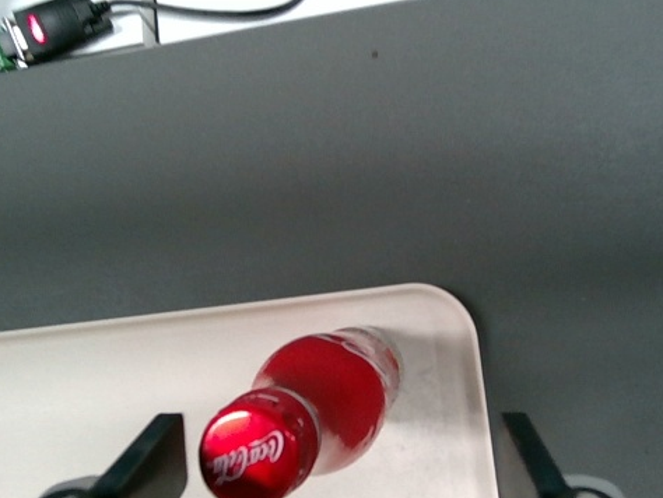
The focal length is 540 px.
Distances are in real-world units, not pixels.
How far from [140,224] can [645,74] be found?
32.2 centimetres

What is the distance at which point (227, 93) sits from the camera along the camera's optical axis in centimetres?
34.9

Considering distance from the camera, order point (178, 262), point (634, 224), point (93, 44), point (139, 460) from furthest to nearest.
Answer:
1. point (93, 44)
2. point (178, 262)
3. point (634, 224)
4. point (139, 460)

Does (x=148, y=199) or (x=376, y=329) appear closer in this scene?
(x=376, y=329)

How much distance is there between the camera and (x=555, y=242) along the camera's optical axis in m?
0.30

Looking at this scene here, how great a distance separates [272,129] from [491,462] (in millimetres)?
236

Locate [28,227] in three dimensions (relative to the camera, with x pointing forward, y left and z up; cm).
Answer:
(36.3, 19.6, 1.4)

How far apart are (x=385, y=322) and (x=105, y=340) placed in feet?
0.57

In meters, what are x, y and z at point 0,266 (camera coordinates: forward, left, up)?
(0.363, 0.214, -0.011)

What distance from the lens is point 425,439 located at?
0.996 ft

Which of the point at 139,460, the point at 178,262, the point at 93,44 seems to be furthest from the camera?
the point at 93,44

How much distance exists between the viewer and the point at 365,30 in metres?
0.34

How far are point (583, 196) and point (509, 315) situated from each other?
0.268 ft

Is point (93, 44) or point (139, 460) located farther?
point (93, 44)

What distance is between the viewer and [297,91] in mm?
341

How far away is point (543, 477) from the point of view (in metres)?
0.10

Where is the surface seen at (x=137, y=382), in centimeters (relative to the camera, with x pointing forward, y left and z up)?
(33.8, 11.8, -8.2)

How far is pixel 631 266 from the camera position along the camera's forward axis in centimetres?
29.4

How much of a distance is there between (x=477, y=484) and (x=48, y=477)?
0.26 metres

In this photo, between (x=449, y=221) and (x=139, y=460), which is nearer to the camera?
(x=139, y=460)

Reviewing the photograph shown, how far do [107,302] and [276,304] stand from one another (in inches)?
4.30

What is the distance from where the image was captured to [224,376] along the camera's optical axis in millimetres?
329

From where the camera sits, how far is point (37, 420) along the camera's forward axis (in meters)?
0.35
